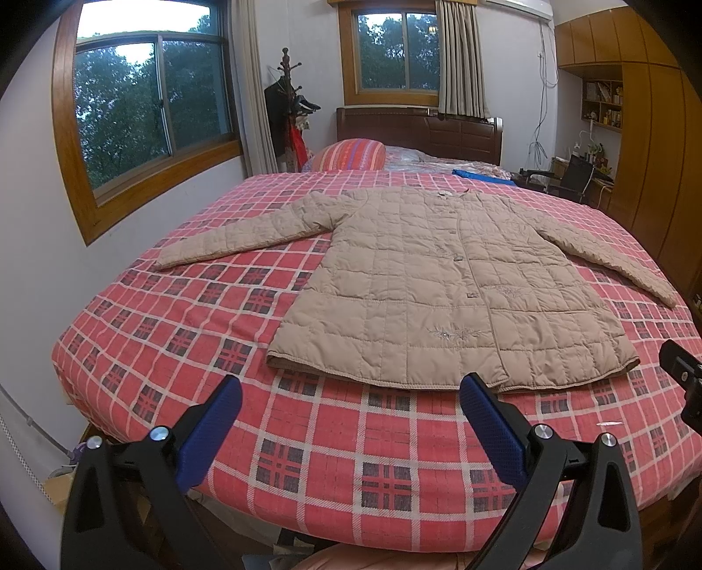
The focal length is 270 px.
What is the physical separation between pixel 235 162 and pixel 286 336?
204.4 cm

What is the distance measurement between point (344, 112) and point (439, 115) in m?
1.027

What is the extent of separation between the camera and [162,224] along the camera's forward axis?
1.261 meters

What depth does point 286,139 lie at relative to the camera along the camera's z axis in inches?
85.48

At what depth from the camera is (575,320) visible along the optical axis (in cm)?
26.6

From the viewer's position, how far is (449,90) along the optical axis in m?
1.941

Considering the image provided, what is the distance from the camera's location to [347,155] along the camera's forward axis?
146.2 centimetres

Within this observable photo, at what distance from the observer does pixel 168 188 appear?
127.2cm

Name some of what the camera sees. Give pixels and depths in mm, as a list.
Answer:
- bed (184, 333): 317 mm
- striped pillow (351, 154): 1466 mm
- beige quilted coat (439, 290): 338 mm
- coat rack (288, 114): 1981 mm

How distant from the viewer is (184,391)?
0.804 feet

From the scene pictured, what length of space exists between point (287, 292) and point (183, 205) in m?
1.522

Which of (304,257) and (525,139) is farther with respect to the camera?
(525,139)

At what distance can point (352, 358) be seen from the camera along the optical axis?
258 mm

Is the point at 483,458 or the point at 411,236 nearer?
the point at 483,458

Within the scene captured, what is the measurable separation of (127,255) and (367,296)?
142.7 cm

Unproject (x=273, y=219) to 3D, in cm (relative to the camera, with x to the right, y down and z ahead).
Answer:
(-16.4, -16.4, 54.1)

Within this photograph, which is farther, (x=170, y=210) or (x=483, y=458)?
(x=170, y=210)

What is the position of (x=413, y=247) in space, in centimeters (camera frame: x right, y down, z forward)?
(10.4, -8.0, 42.3)
